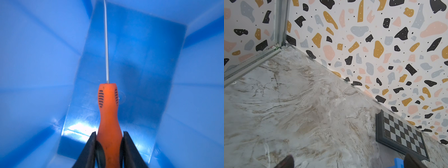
Is the flat black-and-grey checkered board near (403, 134) sitting left or right of the fingertips? Answer: I'd say right.
how far ahead along the gripper direction is the flat black-and-grey checkered board near (403, 134) Answer: It's 28.3 centimeters.
